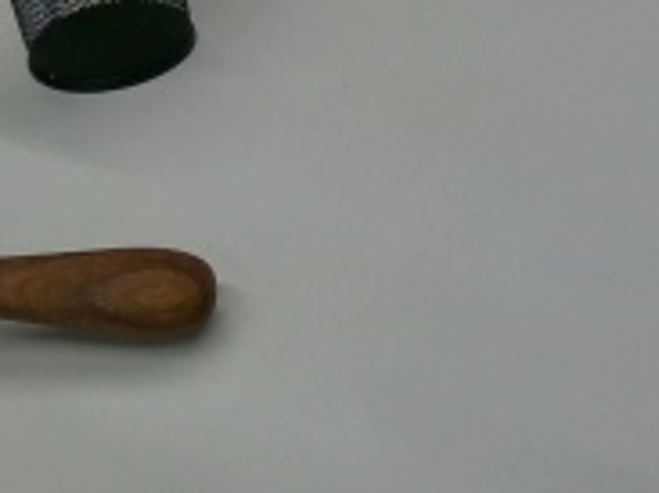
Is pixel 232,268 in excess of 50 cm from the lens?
no

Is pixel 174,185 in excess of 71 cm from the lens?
no

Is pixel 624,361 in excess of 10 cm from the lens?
yes

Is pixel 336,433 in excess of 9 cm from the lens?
yes

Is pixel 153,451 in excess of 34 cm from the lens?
no

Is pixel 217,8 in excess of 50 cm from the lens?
no

